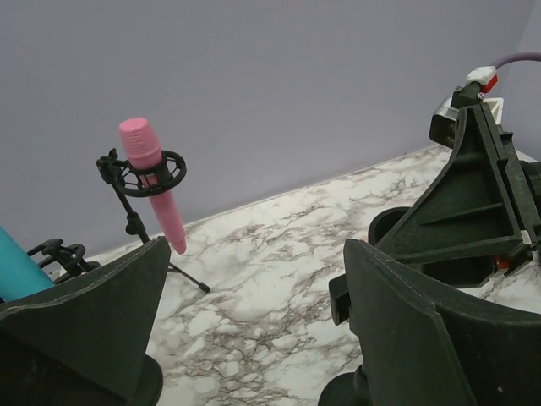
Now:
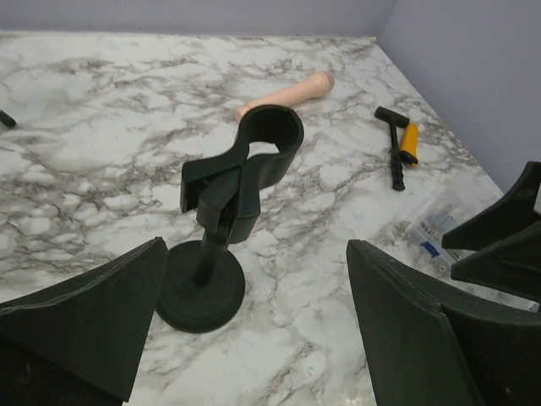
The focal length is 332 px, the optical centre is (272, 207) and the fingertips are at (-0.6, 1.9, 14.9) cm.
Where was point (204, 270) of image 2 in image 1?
[361, 403]
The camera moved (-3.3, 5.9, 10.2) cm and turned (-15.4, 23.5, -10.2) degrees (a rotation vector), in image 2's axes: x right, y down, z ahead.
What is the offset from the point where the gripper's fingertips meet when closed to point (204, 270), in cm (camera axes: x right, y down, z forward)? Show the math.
Match in image 1: (361, 403)
Lens distortion: too large to triangulate
Estimated depth ≈ 34.6 cm
Right of the camera = (x − centre x) × depth ÷ focal length = (204 − 272) × 34.6 ÷ 332 = -7.1 cm
Down from the camera = (y − centre y) × depth ÷ focal length = (270 − 207) × 34.6 ÷ 332 = 6.6 cm
Offset = (right, down, depth) − fingertips = (-7.1, 6.6, 34.6) − (-0.6, 1.9, 14.9) = (-6.5, 4.7, 19.7) cm
Between the fingers? no
